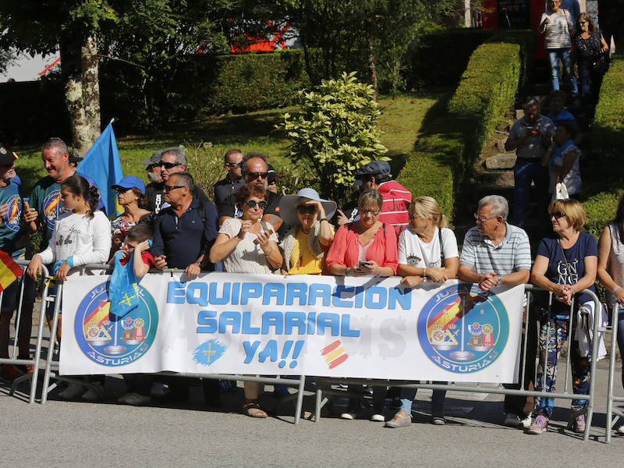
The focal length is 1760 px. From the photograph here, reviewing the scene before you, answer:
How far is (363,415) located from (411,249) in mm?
1533

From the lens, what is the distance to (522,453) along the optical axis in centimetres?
1240

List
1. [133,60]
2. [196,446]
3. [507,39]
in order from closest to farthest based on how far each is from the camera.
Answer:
[196,446], [507,39], [133,60]

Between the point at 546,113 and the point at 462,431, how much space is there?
18076 mm

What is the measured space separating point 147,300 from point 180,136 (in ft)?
99.6

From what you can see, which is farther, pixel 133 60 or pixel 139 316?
pixel 133 60

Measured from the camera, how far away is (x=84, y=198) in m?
14.9

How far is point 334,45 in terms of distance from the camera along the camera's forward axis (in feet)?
131

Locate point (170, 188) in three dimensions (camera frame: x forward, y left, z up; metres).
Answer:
(14.49, 1.16, 0.38)

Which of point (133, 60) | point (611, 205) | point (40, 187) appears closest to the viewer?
point (40, 187)

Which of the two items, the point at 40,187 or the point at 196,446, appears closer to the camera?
the point at 196,446

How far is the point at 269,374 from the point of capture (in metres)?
14.1

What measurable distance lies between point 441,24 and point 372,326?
4374 cm

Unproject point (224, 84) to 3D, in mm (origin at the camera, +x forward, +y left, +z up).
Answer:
(49674, 2473, 4209)

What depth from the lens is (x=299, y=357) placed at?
45.9 ft

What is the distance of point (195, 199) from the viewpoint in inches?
584

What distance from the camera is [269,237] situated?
1423 cm

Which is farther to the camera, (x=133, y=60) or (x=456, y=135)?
(x=133, y=60)

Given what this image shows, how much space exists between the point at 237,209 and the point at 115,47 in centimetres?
2942

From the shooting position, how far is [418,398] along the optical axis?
15.9m

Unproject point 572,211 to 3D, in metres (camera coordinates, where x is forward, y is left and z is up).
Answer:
(13.46, -1.99, 0.17)

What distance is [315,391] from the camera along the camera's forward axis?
15461 millimetres

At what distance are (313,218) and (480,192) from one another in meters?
12.8
